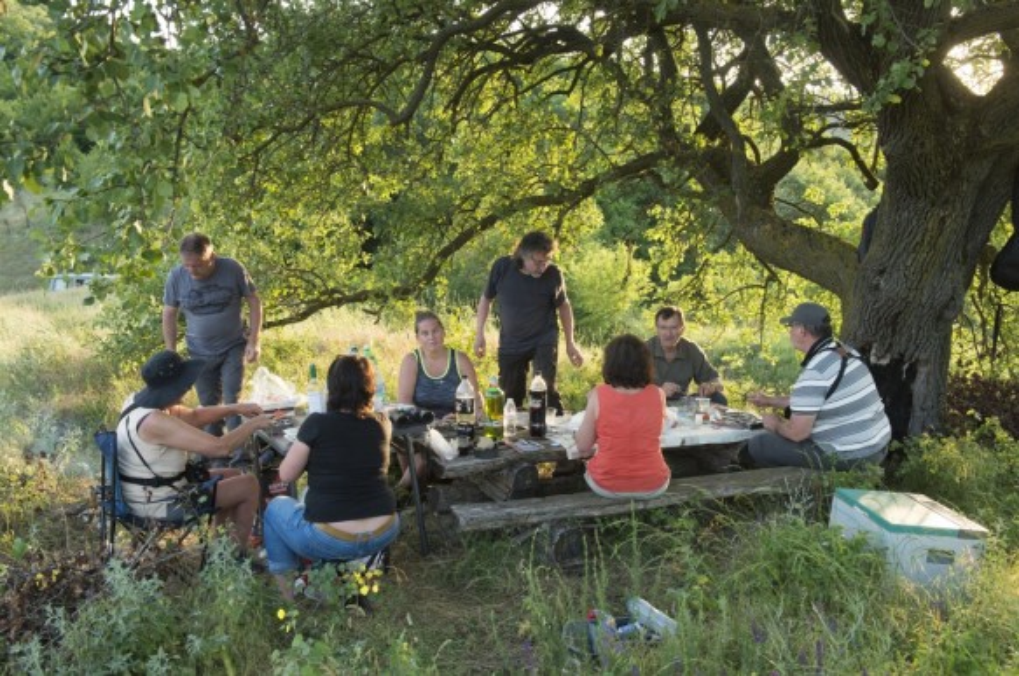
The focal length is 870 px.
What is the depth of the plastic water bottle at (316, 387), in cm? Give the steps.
Edge pixels: (313, 362), (316, 412)
True size ≈ 30.2 cm
Size in pixels = √((316 - 313)² + (412 - 362)²) = 50 px
Depth = focal length · true size / size in pixels = 870 · 30.2 / 50 = 525.5 cm
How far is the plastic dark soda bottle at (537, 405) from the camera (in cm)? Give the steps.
Edge pixels: (537, 372), (537, 438)
True size ≈ 39.0 cm
Size in pixels = 438 - 372 = 66 px
Depth = focal length · true size / size in pixels = 870 · 39.0 / 66 = 514.1 cm
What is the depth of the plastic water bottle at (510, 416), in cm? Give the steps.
Edge pixels: (510, 397), (510, 440)
True size ≈ 25.4 cm
Size in pixels = 440 - 397 = 43 px
Depth = focal length · true size / size in pixels = 870 · 25.4 / 43 = 513.9 cm
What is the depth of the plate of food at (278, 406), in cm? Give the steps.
Edge pixels: (260, 407), (297, 404)
True size ≈ 23.2 cm
Size in pixels = √((297 - 260)² + (407 - 404)²) = 37 px
Depth = focal length · true size / size in pixels = 870 · 23.2 / 37 = 545.5 cm
